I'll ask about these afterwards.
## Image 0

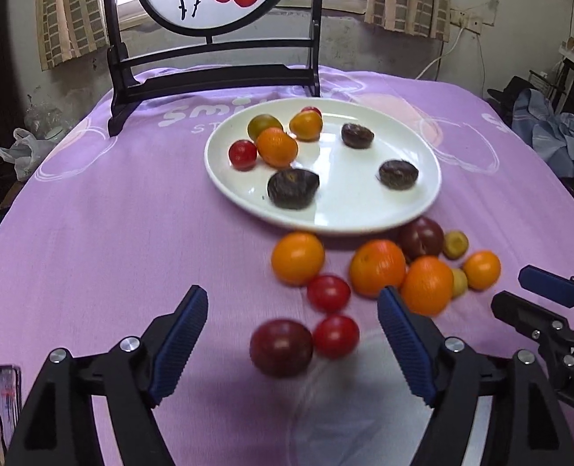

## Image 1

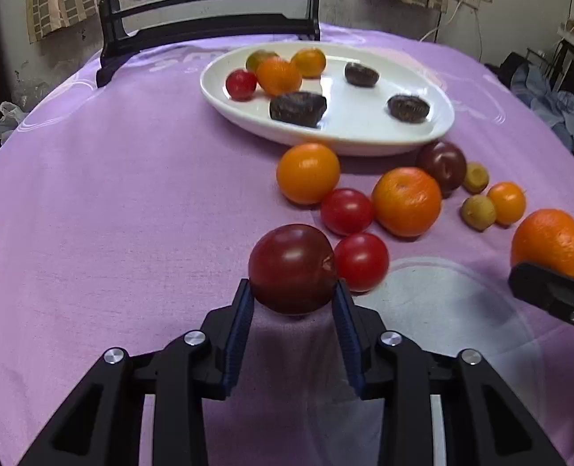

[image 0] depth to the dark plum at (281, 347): 0.145 m
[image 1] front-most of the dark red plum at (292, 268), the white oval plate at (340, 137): the dark red plum
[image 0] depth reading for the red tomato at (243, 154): 0.268 m
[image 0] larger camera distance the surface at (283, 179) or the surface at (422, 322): the surface at (283, 179)
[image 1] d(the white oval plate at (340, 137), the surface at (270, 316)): 0.113 m
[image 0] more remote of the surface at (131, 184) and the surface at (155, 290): the surface at (131, 184)
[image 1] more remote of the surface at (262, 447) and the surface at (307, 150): the surface at (307, 150)
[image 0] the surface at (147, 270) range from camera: 0.209 m
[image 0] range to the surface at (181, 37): 0.791 m
